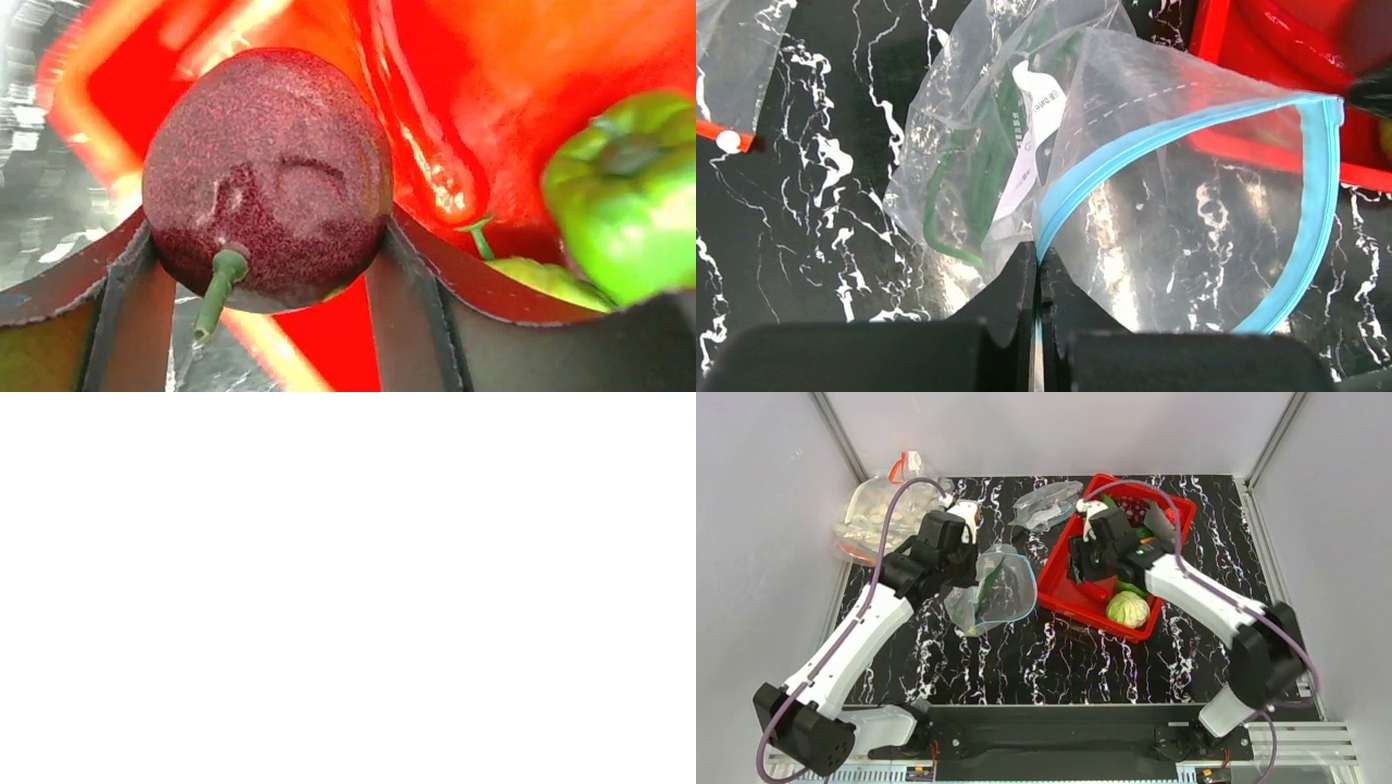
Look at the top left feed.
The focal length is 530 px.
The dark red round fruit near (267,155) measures 2.1 in across.
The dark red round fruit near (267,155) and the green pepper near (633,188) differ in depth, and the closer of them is the dark red round fruit.
